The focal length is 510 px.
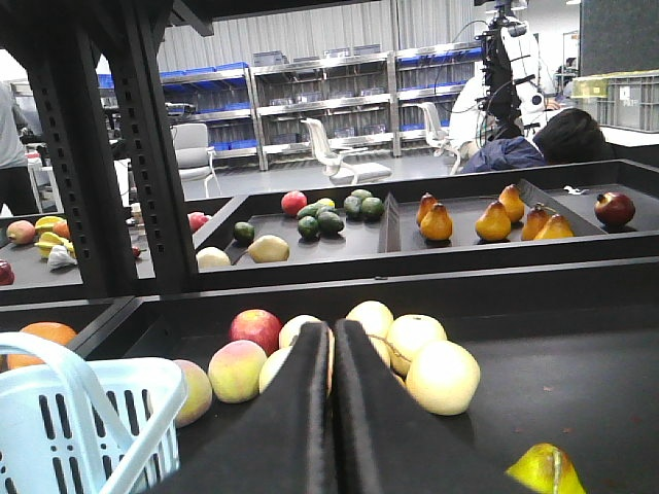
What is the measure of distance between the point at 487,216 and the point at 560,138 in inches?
27.60

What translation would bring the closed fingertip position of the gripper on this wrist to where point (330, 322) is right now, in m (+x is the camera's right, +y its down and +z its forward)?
(0.003, 0.118, 0.713)

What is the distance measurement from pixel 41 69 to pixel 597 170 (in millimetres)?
1450

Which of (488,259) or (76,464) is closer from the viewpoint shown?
(76,464)

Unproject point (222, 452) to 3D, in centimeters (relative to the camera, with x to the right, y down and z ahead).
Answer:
(-1.4, 2.9, 6.7)

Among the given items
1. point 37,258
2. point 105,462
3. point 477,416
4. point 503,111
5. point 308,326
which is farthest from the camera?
point 503,111

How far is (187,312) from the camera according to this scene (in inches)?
33.20

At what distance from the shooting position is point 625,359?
65.1 centimetres

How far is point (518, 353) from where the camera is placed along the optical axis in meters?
0.691

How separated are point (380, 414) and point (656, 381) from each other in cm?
66.2

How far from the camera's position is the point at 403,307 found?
0.818 meters

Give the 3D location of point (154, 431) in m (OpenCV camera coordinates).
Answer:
(-0.124, 0.143, 0.368)

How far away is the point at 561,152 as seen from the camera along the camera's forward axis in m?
1.658

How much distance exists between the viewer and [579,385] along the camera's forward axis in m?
0.609

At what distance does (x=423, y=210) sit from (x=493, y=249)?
1.152 ft

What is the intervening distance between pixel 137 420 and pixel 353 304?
419mm

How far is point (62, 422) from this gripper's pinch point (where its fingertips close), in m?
0.457

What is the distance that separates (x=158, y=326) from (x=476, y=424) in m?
0.520

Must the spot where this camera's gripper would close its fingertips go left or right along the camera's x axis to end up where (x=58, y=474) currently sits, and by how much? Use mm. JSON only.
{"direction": "left", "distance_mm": 254}

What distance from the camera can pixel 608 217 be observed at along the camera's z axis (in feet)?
3.686

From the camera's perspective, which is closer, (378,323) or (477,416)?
(477,416)

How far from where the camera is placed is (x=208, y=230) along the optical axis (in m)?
1.268

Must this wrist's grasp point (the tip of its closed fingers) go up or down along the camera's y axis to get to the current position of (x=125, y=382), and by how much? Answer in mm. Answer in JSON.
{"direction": "down", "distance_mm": 105}

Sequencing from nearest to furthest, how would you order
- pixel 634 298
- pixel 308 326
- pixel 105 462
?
1. pixel 308 326
2. pixel 105 462
3. pixel 634 298

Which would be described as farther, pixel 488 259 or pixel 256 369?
pixel 488 259

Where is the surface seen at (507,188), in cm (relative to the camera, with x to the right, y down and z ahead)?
(43.9, -10.7, 125.1)

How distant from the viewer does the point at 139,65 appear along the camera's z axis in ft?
2.582
